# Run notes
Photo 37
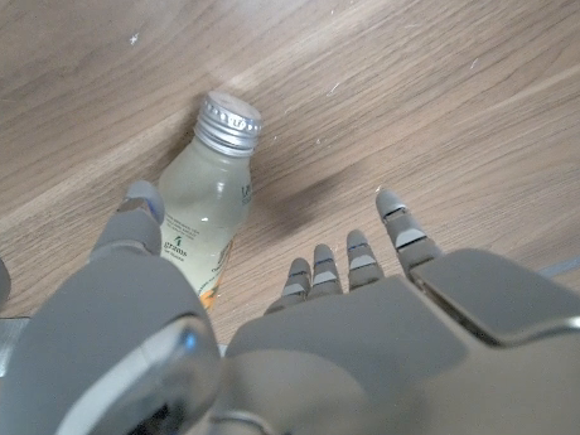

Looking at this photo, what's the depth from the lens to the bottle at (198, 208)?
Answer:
15.8 centimetres
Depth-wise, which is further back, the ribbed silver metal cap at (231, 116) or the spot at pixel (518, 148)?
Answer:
the spot at pixel (518, 148)
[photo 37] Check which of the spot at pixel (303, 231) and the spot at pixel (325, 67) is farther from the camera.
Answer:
the spot at pixel (303, 231)
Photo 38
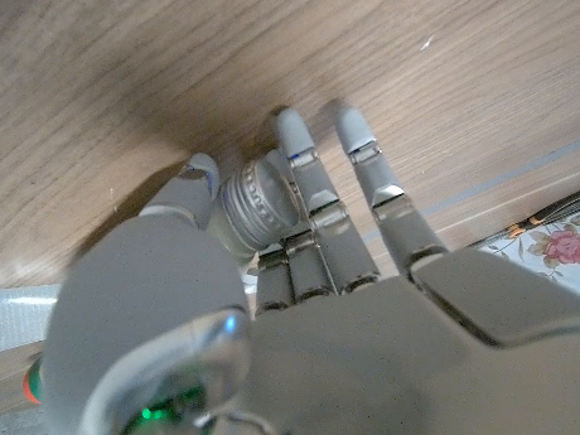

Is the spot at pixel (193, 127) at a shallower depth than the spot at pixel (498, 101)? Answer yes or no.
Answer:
yes
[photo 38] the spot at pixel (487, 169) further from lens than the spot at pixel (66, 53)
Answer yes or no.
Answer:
yes
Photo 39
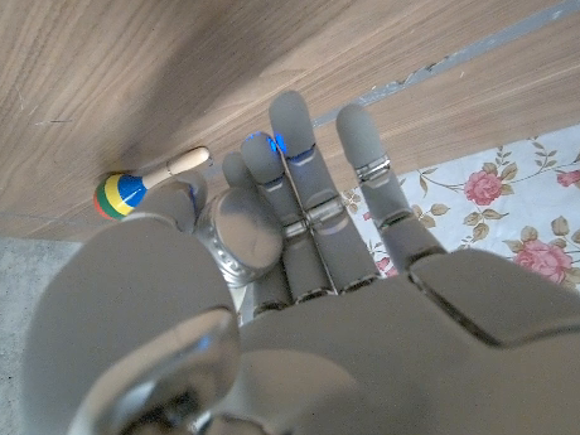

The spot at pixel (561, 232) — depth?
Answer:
42.4 centimetres
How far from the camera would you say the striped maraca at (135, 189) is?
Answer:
35.4 centimetres
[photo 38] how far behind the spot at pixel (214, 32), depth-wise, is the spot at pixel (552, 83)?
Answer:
8.3 centimetres
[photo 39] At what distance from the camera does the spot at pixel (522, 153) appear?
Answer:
45.7 centimetres
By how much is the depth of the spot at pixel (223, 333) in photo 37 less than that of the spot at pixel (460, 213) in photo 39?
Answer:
16.0 centimetres
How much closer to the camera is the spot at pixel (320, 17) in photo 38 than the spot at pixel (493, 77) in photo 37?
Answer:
12.2 centimetres
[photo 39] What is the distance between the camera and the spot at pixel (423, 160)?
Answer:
48.2 centimetres
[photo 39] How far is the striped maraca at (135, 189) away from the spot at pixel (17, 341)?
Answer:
60.1 centimetres
